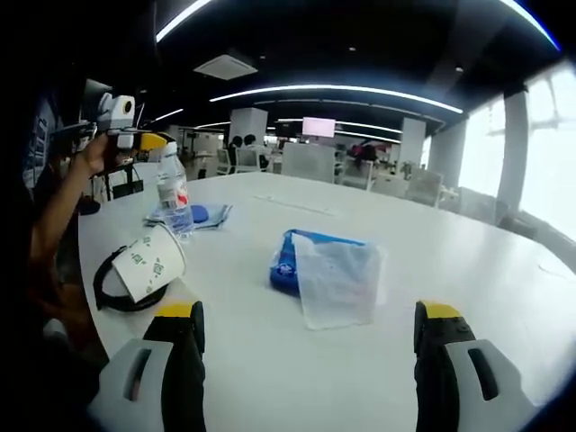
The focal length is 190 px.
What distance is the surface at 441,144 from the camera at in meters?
3.42

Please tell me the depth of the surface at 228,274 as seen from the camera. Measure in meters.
0.25

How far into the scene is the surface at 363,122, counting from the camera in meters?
4.45

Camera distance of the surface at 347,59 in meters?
2.32

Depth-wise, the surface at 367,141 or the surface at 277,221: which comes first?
surface at 277,221

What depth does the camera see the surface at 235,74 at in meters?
2.74

